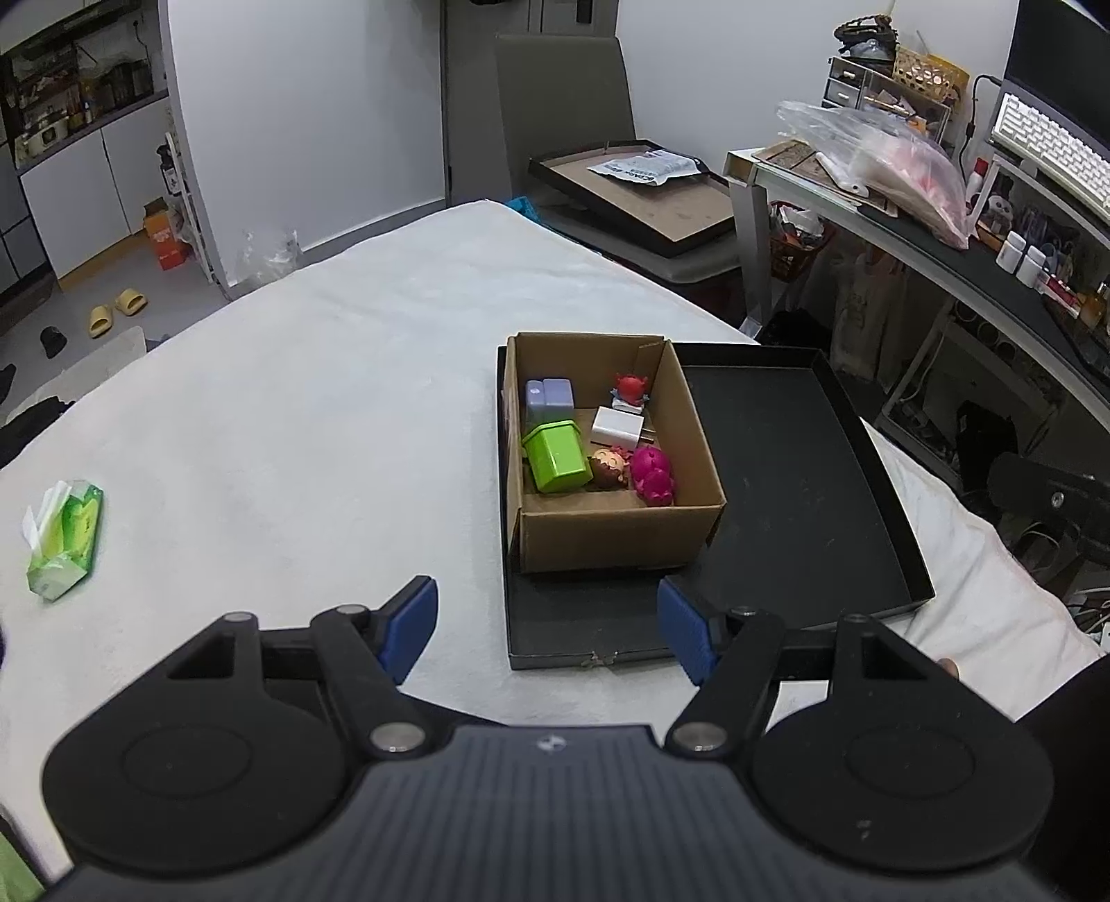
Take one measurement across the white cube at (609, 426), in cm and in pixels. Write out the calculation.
True size: about 4.4 cm
Edges: (593, 423), (641, 433)
Apparent size = sqrt((641 - 593)^2 + (433 - 423)^2) = 49 px
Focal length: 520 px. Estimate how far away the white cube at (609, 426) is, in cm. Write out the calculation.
Distance = focal length * true size / apparent size = 520 * 4.4 / 49 = 46.7 cm
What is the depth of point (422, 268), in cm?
70.0
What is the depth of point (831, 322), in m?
0.95
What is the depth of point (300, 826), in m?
0.04
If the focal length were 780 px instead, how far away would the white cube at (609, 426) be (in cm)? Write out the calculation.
Distance = focal length * true size / apparent size = 780 * 4.4 / 49 = 70.0 cm
